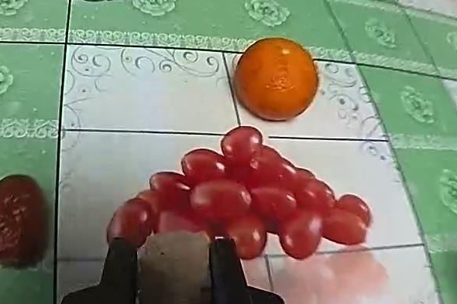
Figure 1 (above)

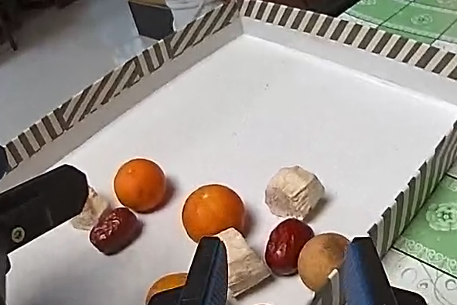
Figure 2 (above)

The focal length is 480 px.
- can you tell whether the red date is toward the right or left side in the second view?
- left
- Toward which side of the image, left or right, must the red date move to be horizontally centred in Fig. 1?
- right
